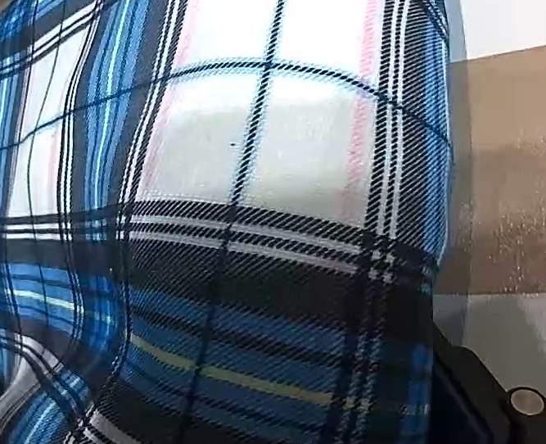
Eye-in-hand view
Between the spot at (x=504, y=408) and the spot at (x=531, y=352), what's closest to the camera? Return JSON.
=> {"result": "spot at (x=504, y=408)"}
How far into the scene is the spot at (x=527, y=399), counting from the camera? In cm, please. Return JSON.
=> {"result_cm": 8.1}
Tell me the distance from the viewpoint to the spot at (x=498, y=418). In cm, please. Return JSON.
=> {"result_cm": 7.8}
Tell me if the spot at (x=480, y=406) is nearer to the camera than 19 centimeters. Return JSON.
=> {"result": true}
